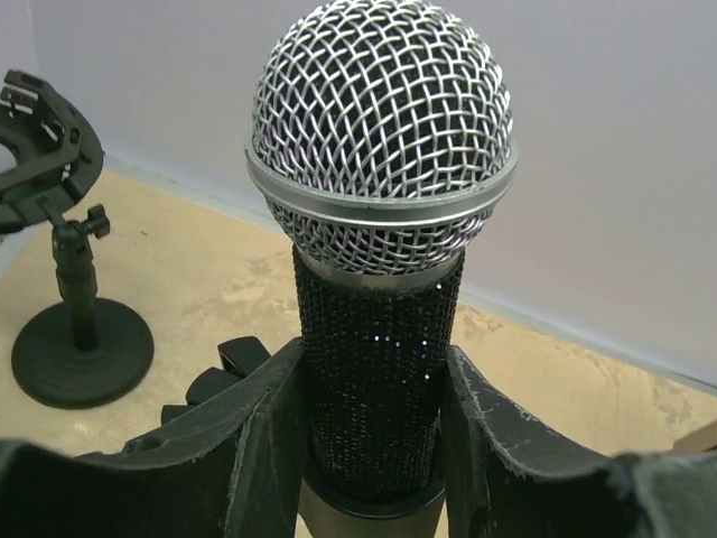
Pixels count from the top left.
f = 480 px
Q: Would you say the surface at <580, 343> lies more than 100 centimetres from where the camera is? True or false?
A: false
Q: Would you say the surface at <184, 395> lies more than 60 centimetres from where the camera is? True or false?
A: false
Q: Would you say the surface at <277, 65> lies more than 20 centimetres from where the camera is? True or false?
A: false
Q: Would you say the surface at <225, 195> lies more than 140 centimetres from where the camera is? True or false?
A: false
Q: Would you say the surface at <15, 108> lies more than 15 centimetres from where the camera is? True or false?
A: true
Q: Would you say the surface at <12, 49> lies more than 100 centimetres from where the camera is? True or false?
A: false
